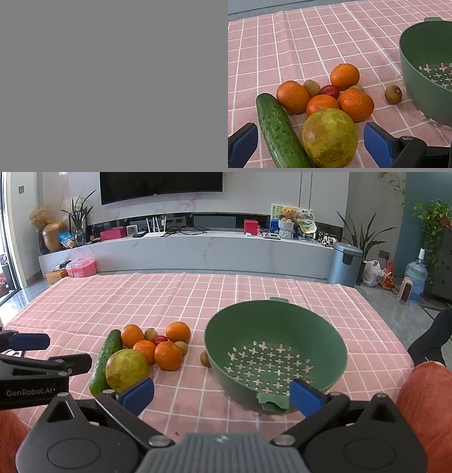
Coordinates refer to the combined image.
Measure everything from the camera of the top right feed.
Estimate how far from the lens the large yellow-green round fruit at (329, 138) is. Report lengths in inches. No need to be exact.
9 inches
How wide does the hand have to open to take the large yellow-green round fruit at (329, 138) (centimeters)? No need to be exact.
6 centimeters
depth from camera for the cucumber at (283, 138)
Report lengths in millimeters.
265 millimeters
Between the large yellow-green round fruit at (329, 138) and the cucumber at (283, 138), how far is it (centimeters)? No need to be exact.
6 centimeters
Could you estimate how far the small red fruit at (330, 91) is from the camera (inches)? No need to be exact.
13 inches
